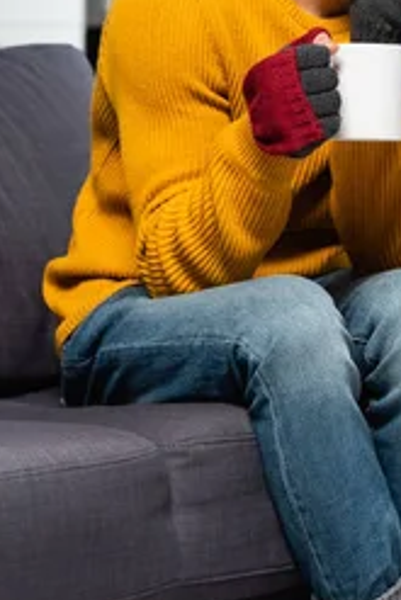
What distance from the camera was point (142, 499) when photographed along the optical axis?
129 inches

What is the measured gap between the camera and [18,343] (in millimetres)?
4056

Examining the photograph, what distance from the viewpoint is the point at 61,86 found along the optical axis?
4435 mm

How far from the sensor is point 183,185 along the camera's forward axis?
3.60m

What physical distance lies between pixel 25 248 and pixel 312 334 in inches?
29.6

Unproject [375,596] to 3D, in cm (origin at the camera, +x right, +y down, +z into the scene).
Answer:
(16, 27, 344)

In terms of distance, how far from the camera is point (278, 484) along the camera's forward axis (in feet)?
11.3

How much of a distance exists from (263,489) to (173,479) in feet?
0.45

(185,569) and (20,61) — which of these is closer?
(185,569)

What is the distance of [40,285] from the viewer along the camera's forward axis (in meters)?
4.11

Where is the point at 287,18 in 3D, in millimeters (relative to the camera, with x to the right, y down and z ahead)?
(88, -285, 3730)

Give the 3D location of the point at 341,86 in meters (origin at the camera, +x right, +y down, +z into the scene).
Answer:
(0.13, -0.20, 3.39)

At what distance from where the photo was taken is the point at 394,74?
3390mm

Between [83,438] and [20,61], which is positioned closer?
[83,438]

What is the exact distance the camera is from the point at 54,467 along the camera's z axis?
3190mm

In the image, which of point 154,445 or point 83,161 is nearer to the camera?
point 154,445

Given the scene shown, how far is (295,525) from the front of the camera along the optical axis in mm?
3444

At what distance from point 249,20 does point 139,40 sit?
0.40 ft

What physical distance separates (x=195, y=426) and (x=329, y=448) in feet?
0.41

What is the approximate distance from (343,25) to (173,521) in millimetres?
689

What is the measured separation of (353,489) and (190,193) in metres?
0.36
